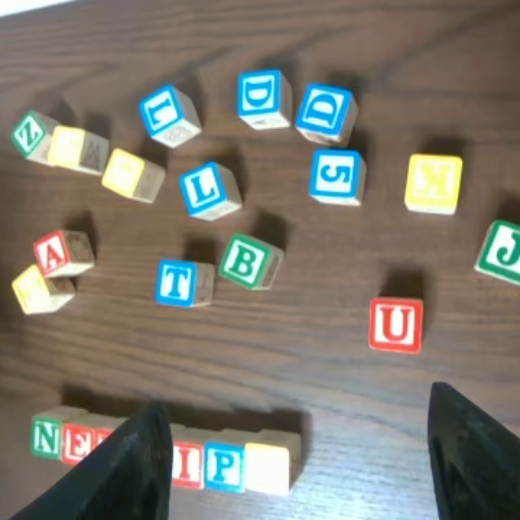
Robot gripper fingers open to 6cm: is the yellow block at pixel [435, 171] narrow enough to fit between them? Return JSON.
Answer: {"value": true}
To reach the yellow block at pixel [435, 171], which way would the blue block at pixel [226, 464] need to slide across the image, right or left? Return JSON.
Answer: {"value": "right"}
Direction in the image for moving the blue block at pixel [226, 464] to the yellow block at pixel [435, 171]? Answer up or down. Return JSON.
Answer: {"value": "up"}
